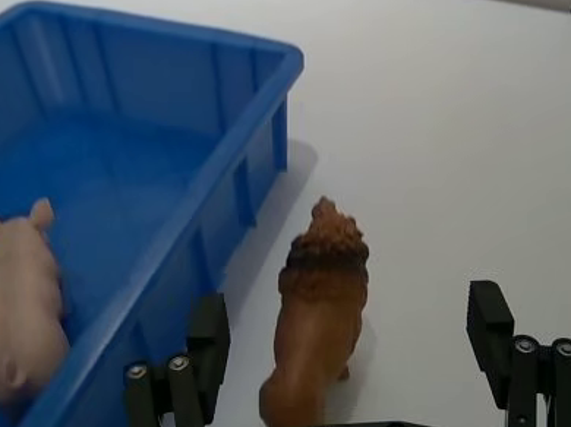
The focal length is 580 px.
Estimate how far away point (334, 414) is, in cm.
23.3
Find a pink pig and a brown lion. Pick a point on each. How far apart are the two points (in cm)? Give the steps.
Pink pig: at (18, 304), depth ≈ 20.2 cm
Brown lion: at (316, 304), depth ≈ 20.6 cm
Difference in the image plane ≈ 10.5 cm
Depth difference = 20.6 - 20.2 = 0.4 cm
Distance = √(difference in the image plane² + depth difference²) = √(10.5² + 0.4²) = 10.5 cm
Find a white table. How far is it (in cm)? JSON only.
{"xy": [570, 141], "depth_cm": 37.2}
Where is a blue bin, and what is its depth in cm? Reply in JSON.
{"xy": [249, 50], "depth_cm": 30.8}
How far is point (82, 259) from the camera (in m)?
0.29
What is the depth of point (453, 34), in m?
0.47
